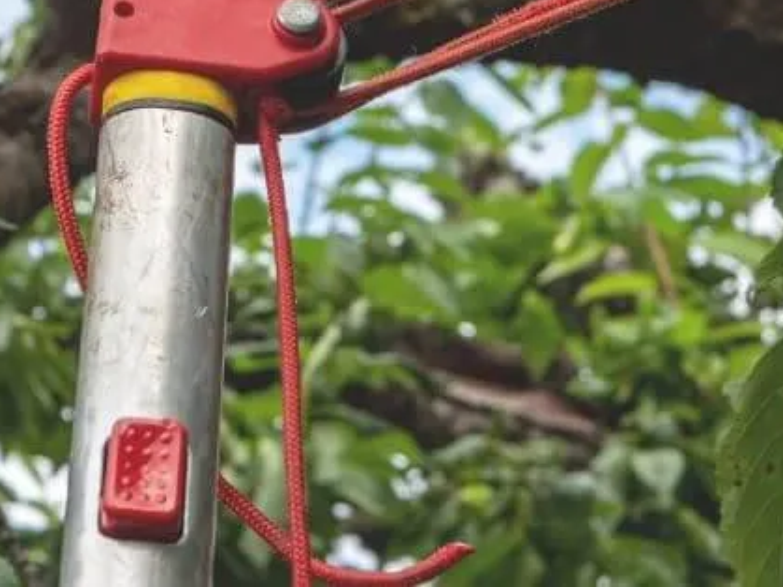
**Question:** Let me know the depth of pixel [137, 329].
A: 762 millimetres
B: 459 millimetres
**Answer:** A

**Question:** Estimate the camera's range to the red push button.
A: 1258 millimetres
B: 739 millimetres
C: 434 millimetres
**Answer:** B

**Question:** What is the distance between the camera and pixel [204, 21]?
A: 1707 millimetres
B: 795 millimetres
**Answer:** B

**Question:** What's the distance to pixel [122, 344] from the camera position?
A: 398 millimetres
B: 761 millimetres
C: 208 millimetres
D: 1456 millimetres
**Answer:** B

